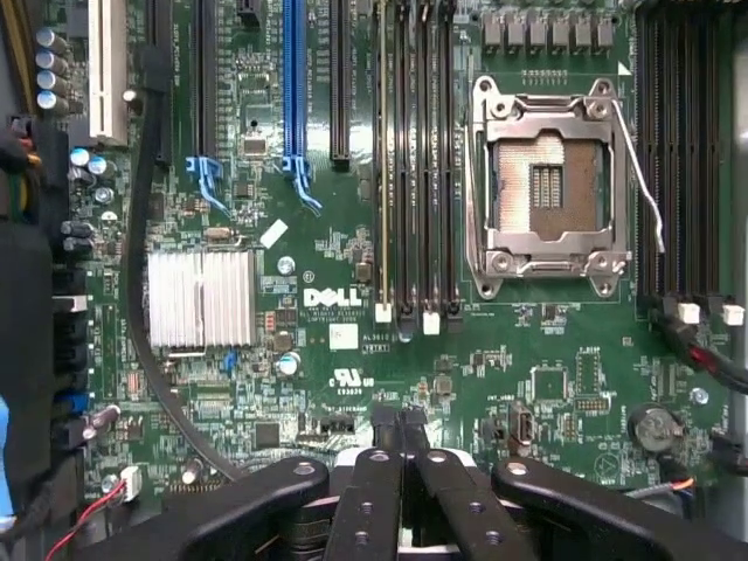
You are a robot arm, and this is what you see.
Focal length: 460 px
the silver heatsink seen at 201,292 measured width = 45 mm
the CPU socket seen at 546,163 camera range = 212 mm
